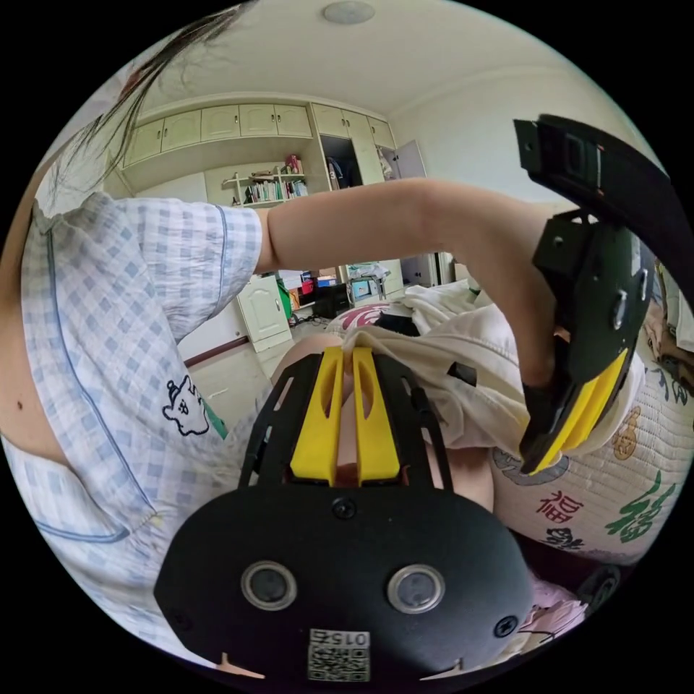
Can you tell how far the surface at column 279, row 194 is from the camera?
187.8 cm.

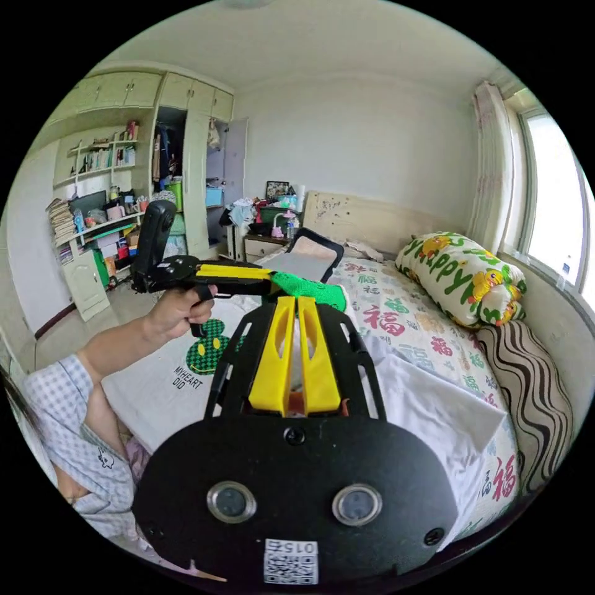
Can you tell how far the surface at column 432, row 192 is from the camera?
141.8 cm.

